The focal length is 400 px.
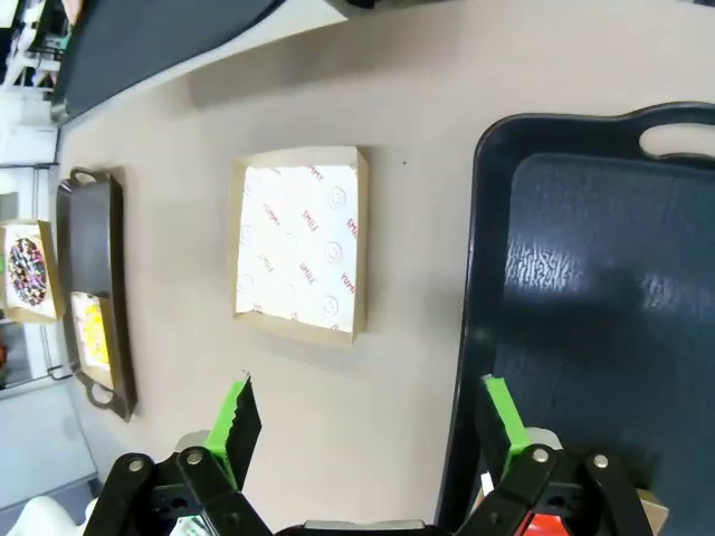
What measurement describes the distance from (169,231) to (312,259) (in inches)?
8.57

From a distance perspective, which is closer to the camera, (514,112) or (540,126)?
(540,126)

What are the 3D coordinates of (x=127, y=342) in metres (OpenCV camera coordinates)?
(-0.344, 0.099, 0.533)

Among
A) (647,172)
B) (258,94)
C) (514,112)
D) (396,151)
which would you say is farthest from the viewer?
(258,94)

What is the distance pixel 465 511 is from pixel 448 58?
34.7 centimetres

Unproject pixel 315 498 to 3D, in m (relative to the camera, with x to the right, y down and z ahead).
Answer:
(-0.044, 0.229, 0.374)

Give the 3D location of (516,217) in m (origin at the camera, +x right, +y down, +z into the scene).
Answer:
(0.100, -0.037, 0.242)

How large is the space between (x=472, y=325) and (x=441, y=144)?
12.4 centimetres

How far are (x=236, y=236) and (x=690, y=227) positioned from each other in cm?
35.4

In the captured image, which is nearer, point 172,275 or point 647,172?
point 647,172

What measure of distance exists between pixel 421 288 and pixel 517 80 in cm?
16.0

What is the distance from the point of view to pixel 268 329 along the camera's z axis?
0.362 meters

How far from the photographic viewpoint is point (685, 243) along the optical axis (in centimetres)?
18.6

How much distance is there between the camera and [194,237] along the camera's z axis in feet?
1.367

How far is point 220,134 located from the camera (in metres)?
0.380

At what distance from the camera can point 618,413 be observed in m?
0.215

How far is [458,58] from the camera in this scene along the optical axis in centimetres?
25.1

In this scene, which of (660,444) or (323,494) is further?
(323,494)

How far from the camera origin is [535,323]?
241mm

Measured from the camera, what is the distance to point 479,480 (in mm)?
275

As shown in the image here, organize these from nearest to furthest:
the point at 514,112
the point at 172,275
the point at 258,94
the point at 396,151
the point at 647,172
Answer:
the point at 647,172 → the point at 514,112 → the point at 396,151 → the point at 258,94 → the point at 172,275

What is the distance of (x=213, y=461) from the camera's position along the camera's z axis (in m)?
0.087

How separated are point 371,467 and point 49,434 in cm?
444.3
